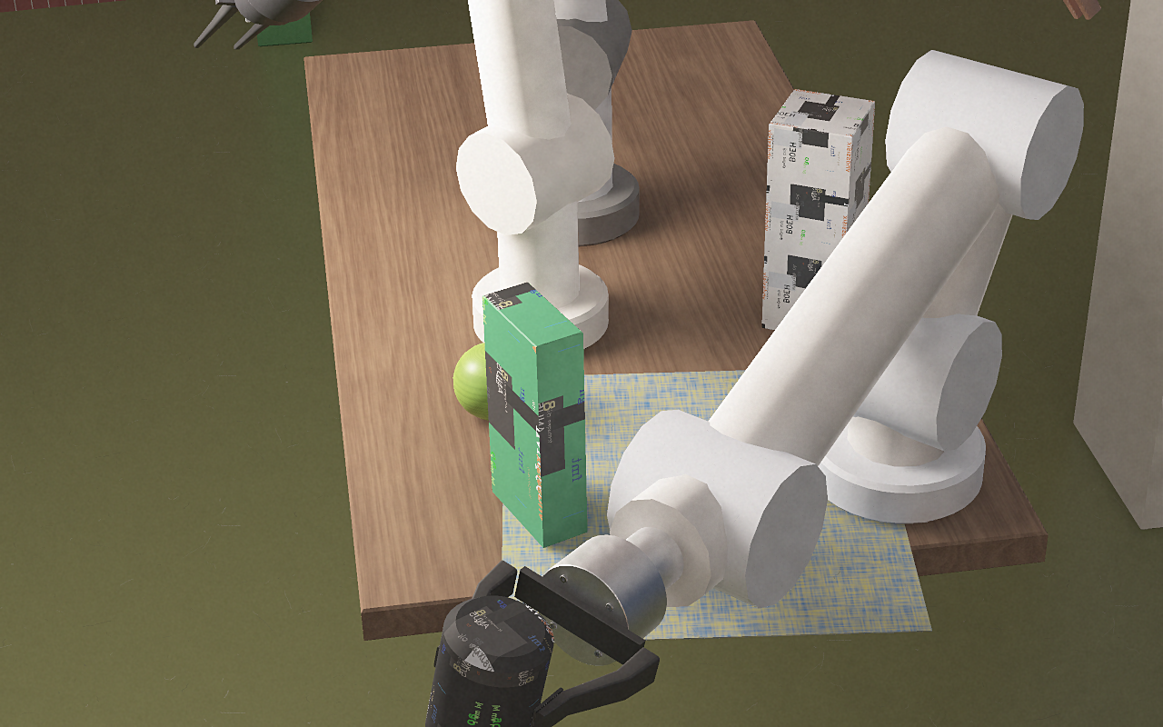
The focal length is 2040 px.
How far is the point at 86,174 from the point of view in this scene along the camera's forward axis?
3.842 m

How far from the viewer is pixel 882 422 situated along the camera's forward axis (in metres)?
1.480

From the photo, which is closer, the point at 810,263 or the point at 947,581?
the point at 810,263

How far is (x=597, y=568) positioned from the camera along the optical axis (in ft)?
3.981

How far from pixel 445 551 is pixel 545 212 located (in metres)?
0.301

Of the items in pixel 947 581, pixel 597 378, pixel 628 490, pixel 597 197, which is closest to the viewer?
pixel 628 490

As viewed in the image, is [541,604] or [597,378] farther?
[597,378]

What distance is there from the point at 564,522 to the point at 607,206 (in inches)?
17.59

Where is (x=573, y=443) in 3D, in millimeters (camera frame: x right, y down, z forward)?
(-5, 57, 1450)

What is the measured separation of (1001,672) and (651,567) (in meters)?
1.509

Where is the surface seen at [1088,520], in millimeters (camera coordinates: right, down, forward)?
(719, 222, 2894)

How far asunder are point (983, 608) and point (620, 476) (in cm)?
152.3

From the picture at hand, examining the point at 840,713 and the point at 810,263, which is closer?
the point at 810,263

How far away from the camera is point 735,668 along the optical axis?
2.646 metres

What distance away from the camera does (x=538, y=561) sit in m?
1.473

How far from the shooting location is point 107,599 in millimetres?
2787

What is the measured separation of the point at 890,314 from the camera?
4.524ft

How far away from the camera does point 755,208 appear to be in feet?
6.269

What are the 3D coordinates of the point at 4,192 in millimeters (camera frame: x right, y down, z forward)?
(-1070, -317, 3787)

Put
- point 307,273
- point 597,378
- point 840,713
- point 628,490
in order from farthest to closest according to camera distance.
point 307,273 > point 840,713 > point 597,378 > point 628,490

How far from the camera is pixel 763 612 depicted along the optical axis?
4.660ft

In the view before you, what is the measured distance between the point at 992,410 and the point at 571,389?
182.0 centimetres

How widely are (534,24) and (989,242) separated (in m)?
0.389
